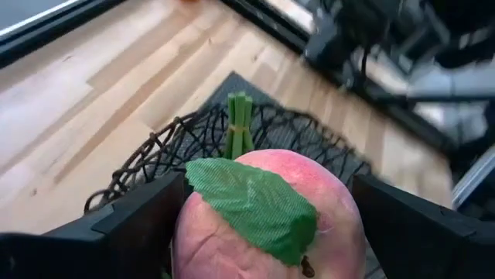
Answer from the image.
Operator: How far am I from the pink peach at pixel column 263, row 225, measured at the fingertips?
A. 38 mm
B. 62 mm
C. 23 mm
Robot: A.
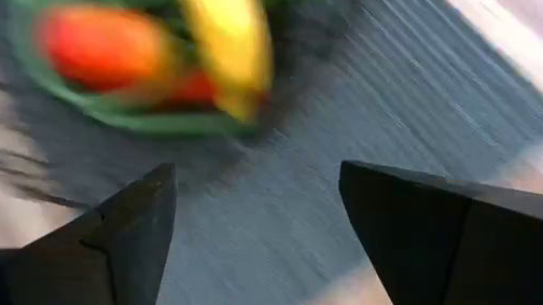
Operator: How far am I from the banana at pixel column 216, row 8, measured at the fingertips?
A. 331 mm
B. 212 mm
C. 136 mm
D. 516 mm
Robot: C.
